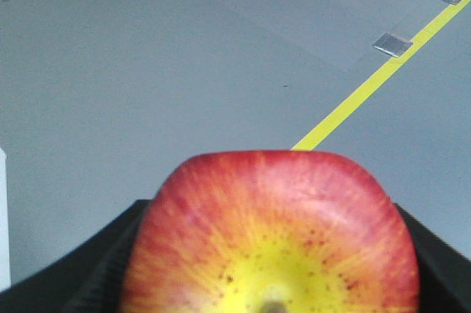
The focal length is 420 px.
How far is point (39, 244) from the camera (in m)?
1.20
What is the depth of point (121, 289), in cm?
8.6
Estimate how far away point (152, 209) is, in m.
0.09
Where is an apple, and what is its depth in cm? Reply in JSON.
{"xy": [263, 246], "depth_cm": 8.8}
